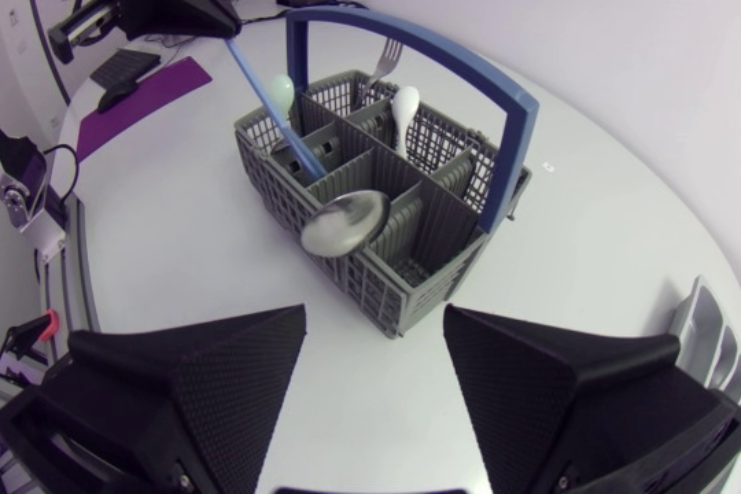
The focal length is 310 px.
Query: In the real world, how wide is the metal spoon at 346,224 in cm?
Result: 2.6
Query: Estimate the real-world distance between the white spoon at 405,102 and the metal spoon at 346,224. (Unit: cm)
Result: 18.4
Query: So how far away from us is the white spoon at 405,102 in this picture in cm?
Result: 27.3
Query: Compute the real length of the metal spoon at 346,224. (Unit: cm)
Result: 4.6
